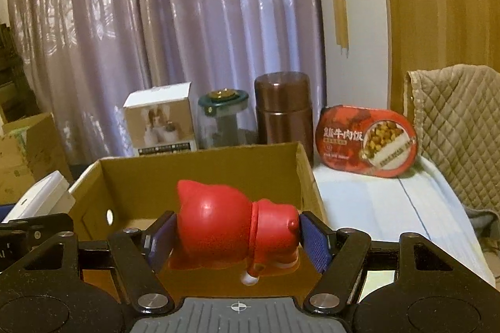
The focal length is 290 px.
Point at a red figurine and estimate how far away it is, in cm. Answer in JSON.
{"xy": [222, 230], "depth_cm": 12.1}
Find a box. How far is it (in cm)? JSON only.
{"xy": [157, 115], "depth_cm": 54.0}
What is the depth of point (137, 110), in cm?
53.4
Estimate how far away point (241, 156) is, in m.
0.438
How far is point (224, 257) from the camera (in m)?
0.122
